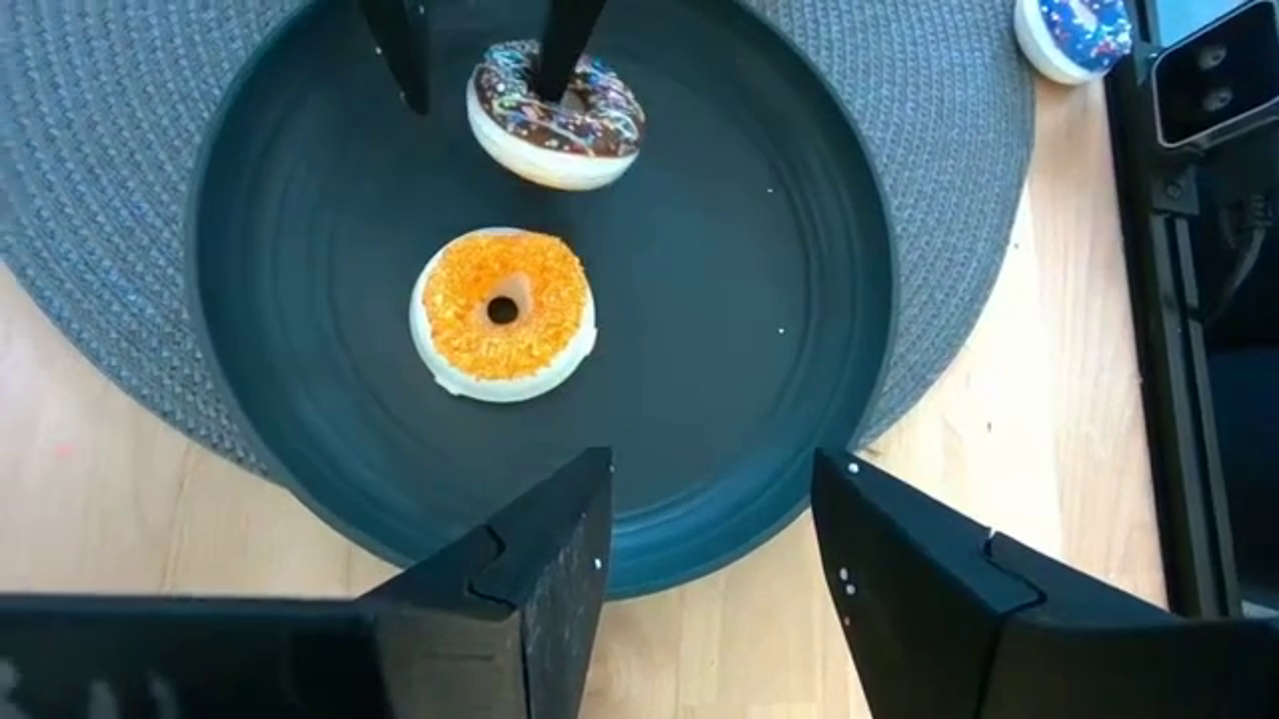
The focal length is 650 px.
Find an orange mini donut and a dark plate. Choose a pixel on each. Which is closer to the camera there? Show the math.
Orange mini donut: pixel (504, 302), depth ≈ 17.2 cm
Dark plate: pixel (730, 242), depth ≈ 21.2 cm
Comparison: 17.2 < 21.2
Closer: orange mini donut
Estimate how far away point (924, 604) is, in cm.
7.1
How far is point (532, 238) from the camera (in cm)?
17.7
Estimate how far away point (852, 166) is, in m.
0.208
